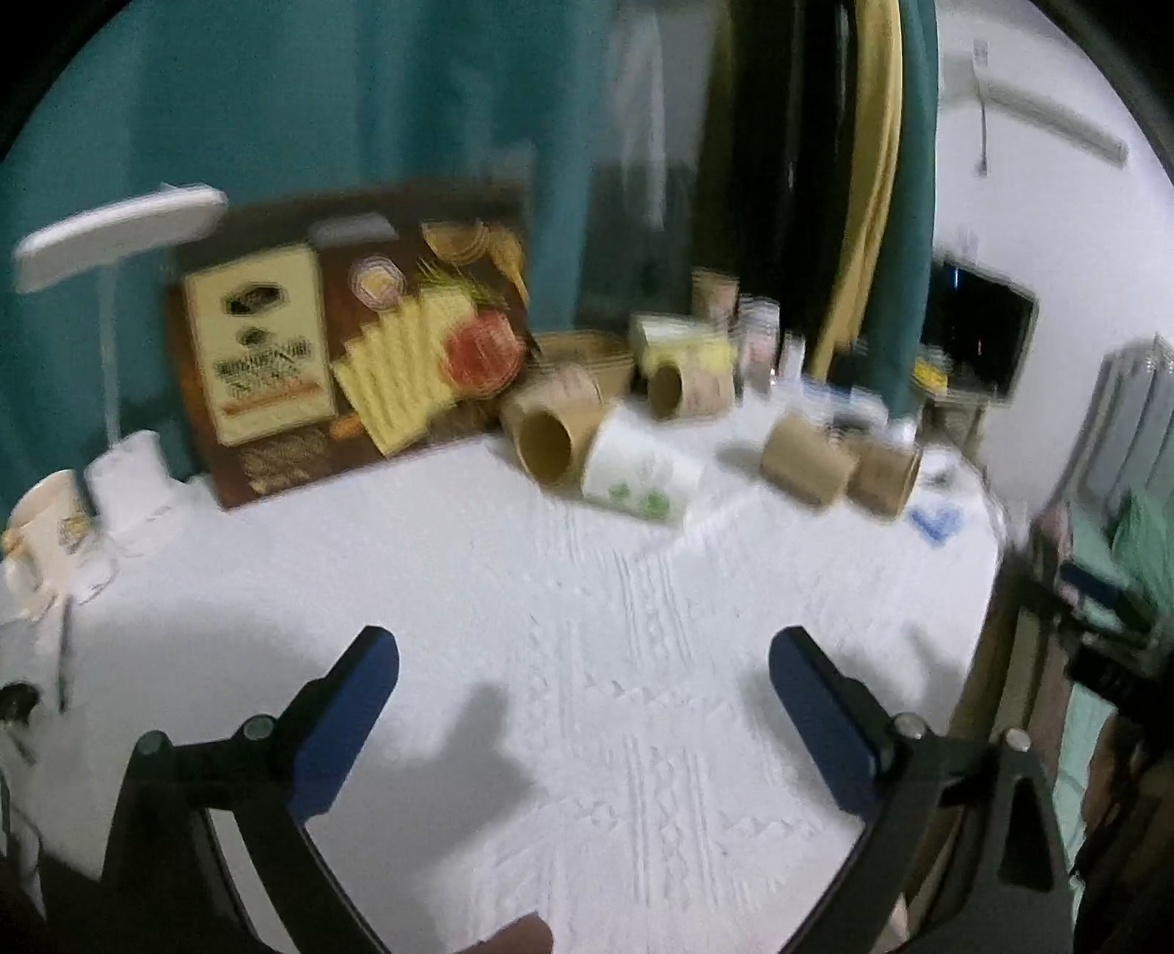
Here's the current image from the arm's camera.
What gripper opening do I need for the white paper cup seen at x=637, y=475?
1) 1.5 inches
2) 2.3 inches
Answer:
2) 2.3 inches
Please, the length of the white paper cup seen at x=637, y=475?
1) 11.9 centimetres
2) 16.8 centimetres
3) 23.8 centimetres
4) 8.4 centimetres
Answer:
4) 8.4 centimetres
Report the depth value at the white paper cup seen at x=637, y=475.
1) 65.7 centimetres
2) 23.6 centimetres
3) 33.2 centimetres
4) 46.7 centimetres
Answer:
3) 33.2 centimetres
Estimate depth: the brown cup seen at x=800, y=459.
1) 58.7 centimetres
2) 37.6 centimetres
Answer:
2) 37.6 centimetres
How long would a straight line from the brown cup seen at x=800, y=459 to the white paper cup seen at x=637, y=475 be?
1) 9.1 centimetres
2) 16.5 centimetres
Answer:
2) 16.5 centimetres
